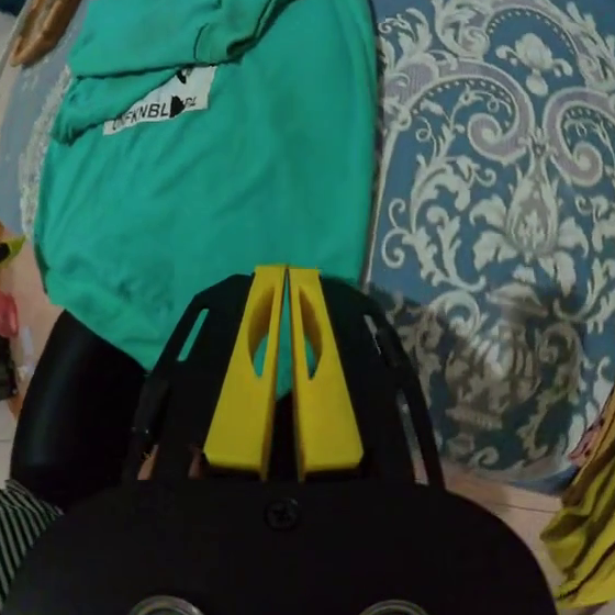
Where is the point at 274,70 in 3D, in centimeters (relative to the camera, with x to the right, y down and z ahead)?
(-3.5, -27.2, 29.0)

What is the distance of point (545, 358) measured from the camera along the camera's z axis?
0.227 m

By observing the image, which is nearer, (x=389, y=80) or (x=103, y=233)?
(x=389, y=80)

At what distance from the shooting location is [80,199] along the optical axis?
0.449 m

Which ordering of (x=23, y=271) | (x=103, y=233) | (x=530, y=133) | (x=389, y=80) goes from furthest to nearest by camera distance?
(x=23, y=271)
(x=103, y=233)
(x=389, y=80)
(x=530, y=133)

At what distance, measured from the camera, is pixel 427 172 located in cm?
25.3

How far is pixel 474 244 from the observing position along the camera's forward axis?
24.4cm

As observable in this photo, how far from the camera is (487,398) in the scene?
249mm

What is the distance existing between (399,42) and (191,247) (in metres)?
0.334

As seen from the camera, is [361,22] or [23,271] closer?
[361,22]

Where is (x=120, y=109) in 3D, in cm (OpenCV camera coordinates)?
(-32.0, -33.7, 39.9)

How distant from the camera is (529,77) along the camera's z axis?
20.0 centimetres

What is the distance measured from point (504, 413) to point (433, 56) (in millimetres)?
349

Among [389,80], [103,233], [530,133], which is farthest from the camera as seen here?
[103,233]

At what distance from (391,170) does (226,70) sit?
10.02 inches

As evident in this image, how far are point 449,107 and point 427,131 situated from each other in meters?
0.035

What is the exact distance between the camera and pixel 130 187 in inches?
15.47

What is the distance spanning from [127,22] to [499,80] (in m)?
0.653

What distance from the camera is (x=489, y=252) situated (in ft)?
0.787

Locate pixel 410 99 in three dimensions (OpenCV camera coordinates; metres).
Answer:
(0.104, -0.199, 0.249)

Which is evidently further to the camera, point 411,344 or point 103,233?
point 103,233

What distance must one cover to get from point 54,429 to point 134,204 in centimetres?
36.0

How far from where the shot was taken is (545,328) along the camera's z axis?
226 mm
